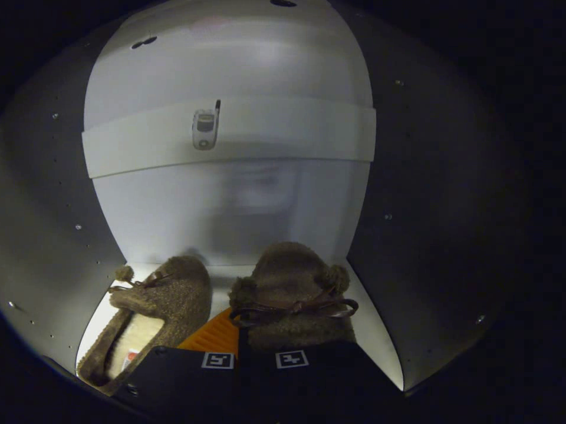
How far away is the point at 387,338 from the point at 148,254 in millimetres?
327

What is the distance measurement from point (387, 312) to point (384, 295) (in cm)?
2.4

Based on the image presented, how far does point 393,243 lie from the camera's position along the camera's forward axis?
0.546 feet

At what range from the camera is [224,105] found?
0.142 m

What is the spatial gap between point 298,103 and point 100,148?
218mm

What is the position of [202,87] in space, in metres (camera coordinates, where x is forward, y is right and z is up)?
(0.129, -0.066, 0.132)

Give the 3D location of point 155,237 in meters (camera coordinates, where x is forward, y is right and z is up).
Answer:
(0.204, -0.160, -0.036)

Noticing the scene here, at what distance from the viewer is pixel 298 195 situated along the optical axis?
0.200 meters

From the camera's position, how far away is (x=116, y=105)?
0.111m

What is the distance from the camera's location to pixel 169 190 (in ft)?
0.575

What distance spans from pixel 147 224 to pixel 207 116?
160 millimetres

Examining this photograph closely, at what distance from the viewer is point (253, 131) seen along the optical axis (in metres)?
0.160

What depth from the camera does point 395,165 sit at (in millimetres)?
155

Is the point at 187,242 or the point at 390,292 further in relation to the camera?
the point at 187,242

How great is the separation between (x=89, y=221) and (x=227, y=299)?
20.9cm

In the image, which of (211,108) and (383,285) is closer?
(211,108)

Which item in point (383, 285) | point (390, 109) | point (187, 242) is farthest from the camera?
point (187, 242)

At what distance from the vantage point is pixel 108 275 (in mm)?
172

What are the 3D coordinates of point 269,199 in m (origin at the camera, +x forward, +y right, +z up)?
(0.199, -0.014, 0.014)

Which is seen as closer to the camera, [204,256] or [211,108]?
[211,108]

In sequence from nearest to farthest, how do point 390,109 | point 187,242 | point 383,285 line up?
point 390,109 → point 383,285 → point 187,242

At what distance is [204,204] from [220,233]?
0.045 meters

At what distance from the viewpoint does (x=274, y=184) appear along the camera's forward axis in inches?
7.50
